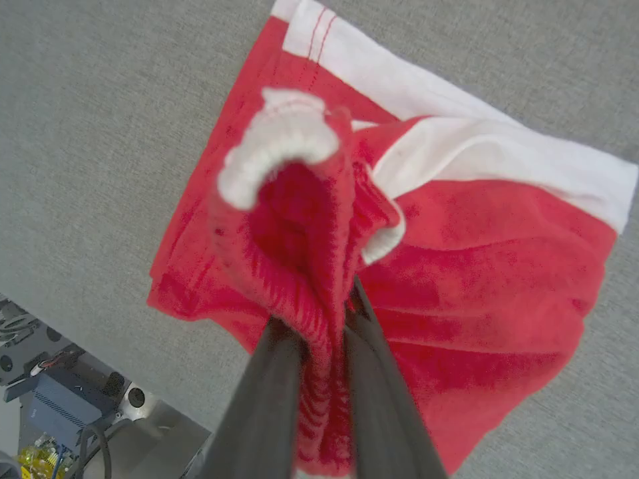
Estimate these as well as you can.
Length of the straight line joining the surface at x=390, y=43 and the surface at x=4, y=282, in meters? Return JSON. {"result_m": 0.265}
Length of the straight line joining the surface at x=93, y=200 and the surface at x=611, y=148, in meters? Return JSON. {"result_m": 0.250}
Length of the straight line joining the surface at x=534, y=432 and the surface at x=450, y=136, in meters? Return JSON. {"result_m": 0.144}
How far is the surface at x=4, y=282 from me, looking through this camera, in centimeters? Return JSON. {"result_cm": 20.0}
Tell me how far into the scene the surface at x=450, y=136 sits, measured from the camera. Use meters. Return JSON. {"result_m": 0.133}
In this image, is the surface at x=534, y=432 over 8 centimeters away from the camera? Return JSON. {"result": true}
